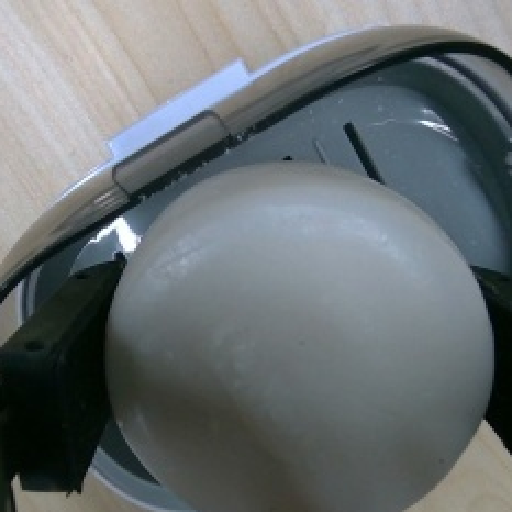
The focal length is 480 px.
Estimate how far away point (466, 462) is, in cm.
17.1
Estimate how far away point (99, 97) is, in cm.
14.1
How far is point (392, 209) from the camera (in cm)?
7.1
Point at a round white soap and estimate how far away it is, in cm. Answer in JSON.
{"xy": [299, 332], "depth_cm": 6.9}
